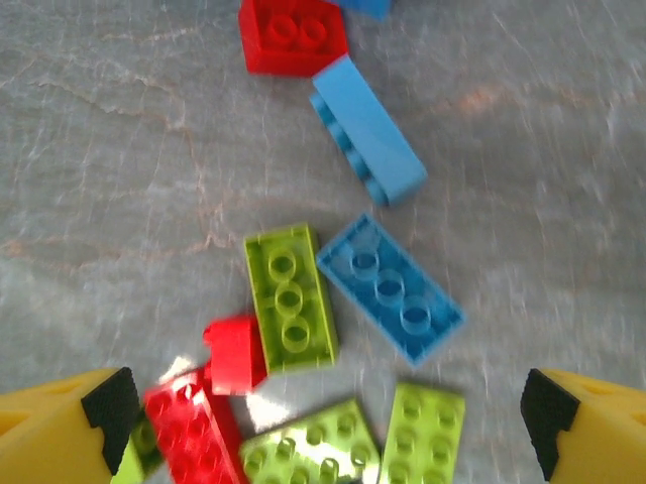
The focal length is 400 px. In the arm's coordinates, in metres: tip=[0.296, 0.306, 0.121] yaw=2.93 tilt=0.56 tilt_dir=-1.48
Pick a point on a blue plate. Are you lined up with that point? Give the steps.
Blue plate: pixel (391, 287)
Where the gripper would land: (367, 325)
Gap right in the image: about 0.012 m
Gap up in the image: about 0.020 m
Image right, in the arm's axes = (cos(yaw), sin(yaw)) = (cos(2.93), sin(2.93)) = (-0.978, 0.210)
Image up, in the arm's axes = (-sin(yaw), cos(yaw)) = (-0.210, -0.978)
Move = gap right * image right + gap up * image up = 0.012 * (-0.978, 0.210) + 0.020 * (-0.210, -0.978) = (-0.016, -0.017) m
New position = tip + move = (0.296, 0.306) + (-0.016, -0.017) = (0.280, 0.289) m
Distance to move = sqrt((-0.016)^2 + (-0.017)^2) = 0.023 m
Lined up (within 0.02 m)? 0.023 >= 0.02, so no
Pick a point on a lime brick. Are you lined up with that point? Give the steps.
Lime brick: pixel (291, 294)
Where the gripper would land: (367, 325)
Gap right in the image: about -0.033 m
Gap up in the image: about 0.016 m
Image right, in the arm's axes = (cos(yaw), sin(yaw)) = (cos(2.93), sin(2.93)) = (-0.978, 0.210)
Image up, in the arm's axes = (-sin(yaw), cos(yaw)) = (-0.210, -0.978)
Move = gap right * image right + gap up * image up = -0.033 * (-0.978, 0.210) + 0.016 * (-0.210, -0.978) = (0.029, -0.023) m
New position = tip + move = (0.296, 0.306) + (0.029, -0.023) = (0.325, 0.283) m
Distance to move = sqrt(0.029^2 + (-0.023)^2) = 0.037 m
Lined up (within 0.02 m)? 0.037 >= 0.02, so no
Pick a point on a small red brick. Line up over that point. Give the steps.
Small red brick: pixel (234, 353)
Where the gripper would land: (367, 325)
Gap right in the image: about -0.055 m
Gap up in the image: about -0.009 m
Image right, in the arm's axes = (cos(yaw), sin(yaw)) = (cos(2.93), sin(2.93)) = (-0.978, 0.210)
Image up, in the arm's axes = (-sin(yaw), cos(yaw)) = (-0.210, -0.978)
Move = gap right * image right + gap up * image up = -0.055 * (-0.978, 0.210) + (-0.009) * (-0.210, -0.978) = (0.056, -0.003) m
New position = tip + move = (0.296, 0.306) + (0.056, -0.003) = (0.352, 0.303) m
Distance to move = sqrt(0.056^2 + (-0.003)^2) = 0.056 m
Lined up before the move (within 0.02 m)? 0.056 >= 0.02, so no
